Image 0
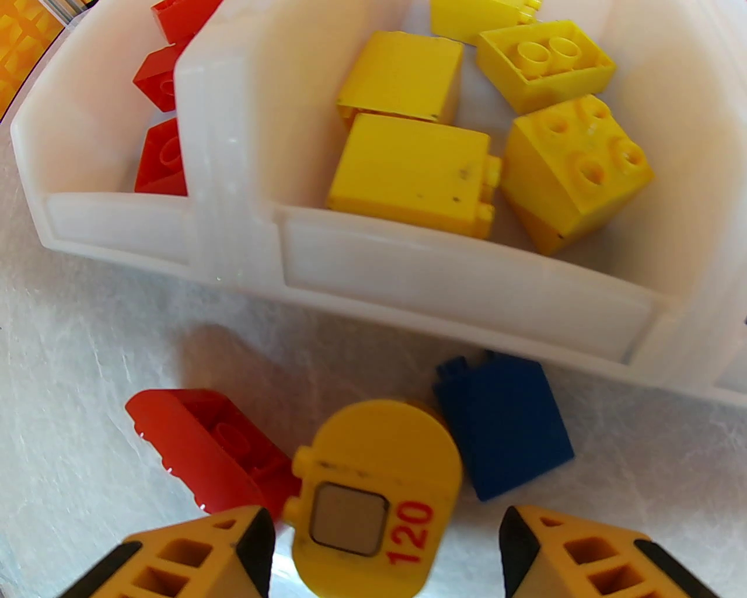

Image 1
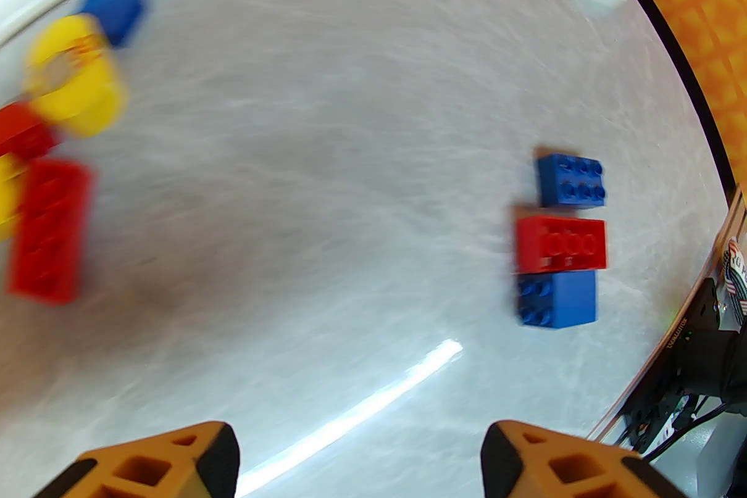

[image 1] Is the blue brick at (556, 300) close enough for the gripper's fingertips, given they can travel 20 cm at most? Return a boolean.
True
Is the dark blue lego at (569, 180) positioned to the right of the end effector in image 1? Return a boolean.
True
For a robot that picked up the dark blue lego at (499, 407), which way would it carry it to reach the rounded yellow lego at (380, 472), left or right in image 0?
left
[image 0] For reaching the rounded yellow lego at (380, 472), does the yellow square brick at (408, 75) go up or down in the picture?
down
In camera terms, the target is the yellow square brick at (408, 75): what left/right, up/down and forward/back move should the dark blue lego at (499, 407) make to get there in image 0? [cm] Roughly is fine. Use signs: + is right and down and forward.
(-2, -10, +0)
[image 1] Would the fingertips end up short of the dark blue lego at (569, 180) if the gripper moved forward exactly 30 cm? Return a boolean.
False
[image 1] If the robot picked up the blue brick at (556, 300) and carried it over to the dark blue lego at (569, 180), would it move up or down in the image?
up
